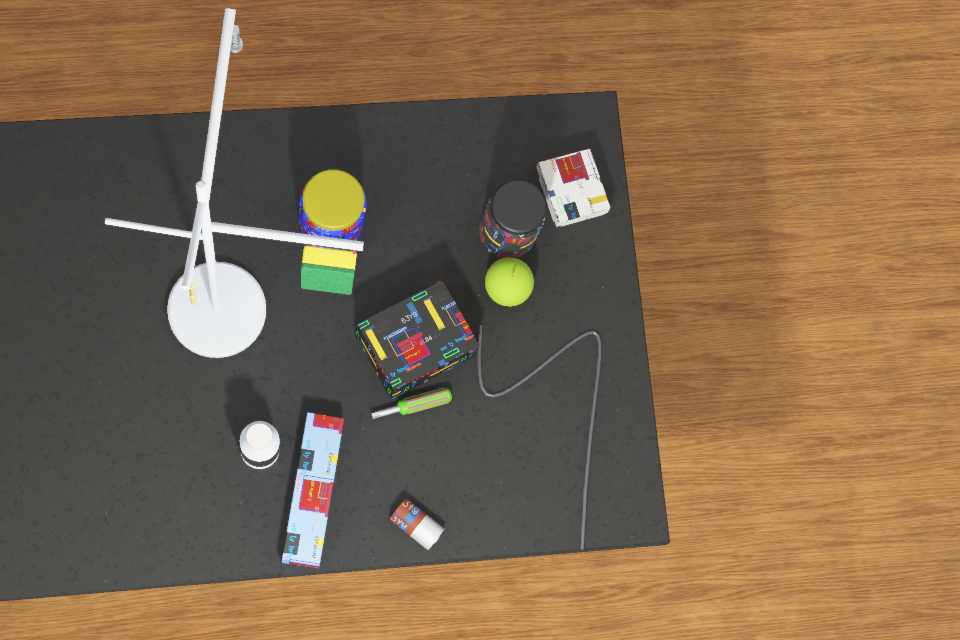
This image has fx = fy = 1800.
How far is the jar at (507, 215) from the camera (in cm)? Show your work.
Actual span ≈ 7.0 cm
Edge pixels: (487, 206), (538, 231)
Apparent span = √((538 − 487)² + (231 − 206)²) = 57 px
Distance from the camera = focal length × actual span ÷ apparent span = 1800 × 7.0 ÷ 57 = 221.1 cm
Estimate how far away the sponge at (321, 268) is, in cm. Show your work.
Actual span ≈ 5.5 cm
Edge pixels: (301, 266), (353, 273)
Apparent span = √((353 − 301)² + (273 − 266)²) = 52 px
Distance from the camera = focal length × actual span ÷ apparent span = 1800 × 5.5 ÷ 52 = 190.4 cm
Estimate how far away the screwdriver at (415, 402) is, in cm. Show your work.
Actual span ≈ 10.1 cm
Edge pixels: (372, 415), (450, 393)
Apparent span = √((450 − 372)² + (415 − 393)²) = 81 px
Distance from the camera = focal length × actual span ÷ apparent span = 1800 × 10.1 ÷ 81 = 224.4 cm
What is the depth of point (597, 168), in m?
2.356
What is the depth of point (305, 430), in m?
2.193
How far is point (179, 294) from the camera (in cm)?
224.0
